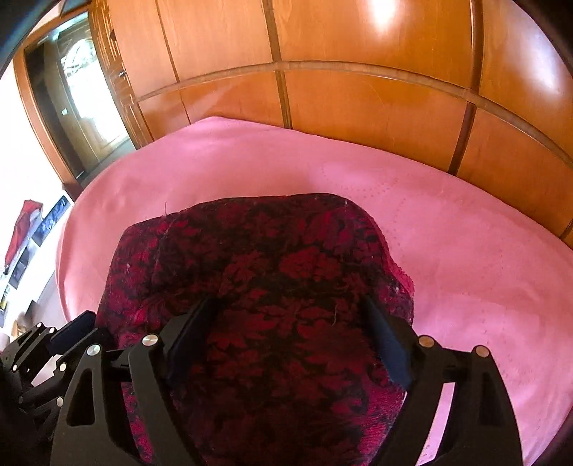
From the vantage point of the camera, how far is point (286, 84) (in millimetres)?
417

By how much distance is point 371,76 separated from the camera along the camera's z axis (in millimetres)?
321

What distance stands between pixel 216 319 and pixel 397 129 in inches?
18.56

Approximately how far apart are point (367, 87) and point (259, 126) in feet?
0.90

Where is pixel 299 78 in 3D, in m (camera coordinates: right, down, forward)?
(0.033, -0.353, 0.393)

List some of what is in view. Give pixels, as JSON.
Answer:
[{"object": "doorway", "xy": [82, 100]}]

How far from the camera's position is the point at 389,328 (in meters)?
0.08

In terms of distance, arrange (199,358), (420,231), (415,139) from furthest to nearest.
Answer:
(415,139), (420,231), (199,358)

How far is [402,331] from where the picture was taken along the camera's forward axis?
75 mm

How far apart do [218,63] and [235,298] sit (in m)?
0.60

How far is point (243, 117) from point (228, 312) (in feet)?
1.91

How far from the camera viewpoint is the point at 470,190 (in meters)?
0.28

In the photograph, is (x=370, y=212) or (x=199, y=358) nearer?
(x=199, y=358)

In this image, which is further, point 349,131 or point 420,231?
point 349,131

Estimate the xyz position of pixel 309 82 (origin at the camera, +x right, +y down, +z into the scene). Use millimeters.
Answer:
(55, -340, 393)

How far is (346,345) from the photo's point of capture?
0.291 ft

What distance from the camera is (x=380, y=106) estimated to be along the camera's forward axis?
362mm

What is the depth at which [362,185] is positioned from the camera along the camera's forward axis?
0.29 meters
